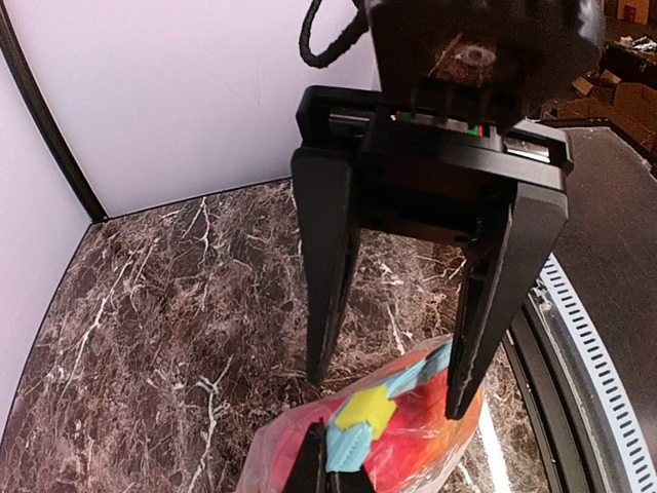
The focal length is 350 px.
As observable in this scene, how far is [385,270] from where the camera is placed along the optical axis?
0.45 metres

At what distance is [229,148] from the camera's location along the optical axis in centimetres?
68.0

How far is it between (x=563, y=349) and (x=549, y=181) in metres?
0.33

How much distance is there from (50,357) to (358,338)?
0.48 metres

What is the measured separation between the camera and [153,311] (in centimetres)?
46.9

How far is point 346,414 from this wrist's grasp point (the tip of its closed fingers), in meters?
0.02

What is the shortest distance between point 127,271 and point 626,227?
32.84 inches

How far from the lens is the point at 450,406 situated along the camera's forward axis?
104 millimetres

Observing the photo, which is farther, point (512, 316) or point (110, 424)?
point (110, 424)

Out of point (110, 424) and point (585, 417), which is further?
point (110, 424)

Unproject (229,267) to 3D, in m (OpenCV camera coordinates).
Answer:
(-0.133, 0.029, 0.507)

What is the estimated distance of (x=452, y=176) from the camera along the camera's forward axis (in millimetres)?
106

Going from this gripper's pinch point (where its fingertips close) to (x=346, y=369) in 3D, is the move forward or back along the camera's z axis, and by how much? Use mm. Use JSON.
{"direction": "forward", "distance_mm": 273}

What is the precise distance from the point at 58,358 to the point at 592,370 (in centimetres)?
72.5

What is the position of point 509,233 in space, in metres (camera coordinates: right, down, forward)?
(0.058, -0.004, 0.097)

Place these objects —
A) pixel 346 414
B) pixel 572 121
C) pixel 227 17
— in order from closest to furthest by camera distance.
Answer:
pixel 346 414
pixel 227 17
pixel 572 121

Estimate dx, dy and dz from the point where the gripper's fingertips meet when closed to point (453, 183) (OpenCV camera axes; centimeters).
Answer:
(4.2, -7.5, 1.7)

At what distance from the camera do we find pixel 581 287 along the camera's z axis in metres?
0.37

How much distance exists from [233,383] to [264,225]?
0.27 m

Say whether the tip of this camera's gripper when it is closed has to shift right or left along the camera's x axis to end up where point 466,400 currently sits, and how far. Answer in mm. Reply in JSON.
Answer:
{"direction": "right", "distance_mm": 45}

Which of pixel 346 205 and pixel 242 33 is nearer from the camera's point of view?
pixel 346 205

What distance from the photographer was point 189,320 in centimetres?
44.7

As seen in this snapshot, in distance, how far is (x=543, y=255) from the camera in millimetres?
94

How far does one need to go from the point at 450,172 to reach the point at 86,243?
74.9cm

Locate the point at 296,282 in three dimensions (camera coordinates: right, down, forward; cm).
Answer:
(-3.1, 4.6, 46.5)

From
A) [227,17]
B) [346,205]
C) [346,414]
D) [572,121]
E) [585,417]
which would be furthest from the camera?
[572,121]

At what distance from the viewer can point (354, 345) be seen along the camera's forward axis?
15.15 inches
